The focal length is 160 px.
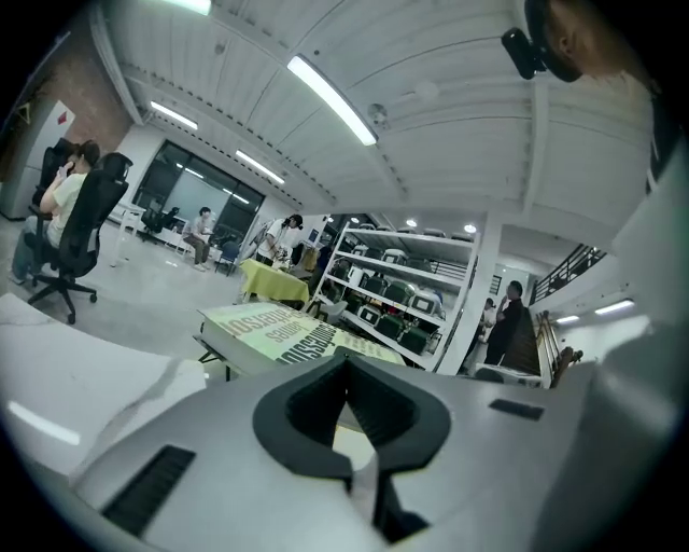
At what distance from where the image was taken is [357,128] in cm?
137.1

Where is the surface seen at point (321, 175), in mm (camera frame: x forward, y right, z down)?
(3165, -486, -2213)

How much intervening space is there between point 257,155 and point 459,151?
3.770 metres

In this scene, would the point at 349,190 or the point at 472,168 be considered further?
the point at 349,190

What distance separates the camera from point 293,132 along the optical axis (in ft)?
6.840

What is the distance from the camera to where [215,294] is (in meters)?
2.265

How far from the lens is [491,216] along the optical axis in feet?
5.487

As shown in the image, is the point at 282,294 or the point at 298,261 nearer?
the point at 282,294

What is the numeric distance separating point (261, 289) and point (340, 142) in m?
2.433

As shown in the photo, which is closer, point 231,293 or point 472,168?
point 472,168

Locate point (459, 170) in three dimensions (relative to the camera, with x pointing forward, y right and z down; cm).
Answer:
(166.3, 152.2, -141.3)

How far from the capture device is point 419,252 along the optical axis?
2.294 m

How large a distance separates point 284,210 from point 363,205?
2.559 m

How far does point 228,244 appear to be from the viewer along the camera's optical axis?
356.6 centimetres

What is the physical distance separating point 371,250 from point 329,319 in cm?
121.7

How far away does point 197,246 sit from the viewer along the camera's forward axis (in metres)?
2.916

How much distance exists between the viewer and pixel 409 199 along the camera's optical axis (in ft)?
8.546
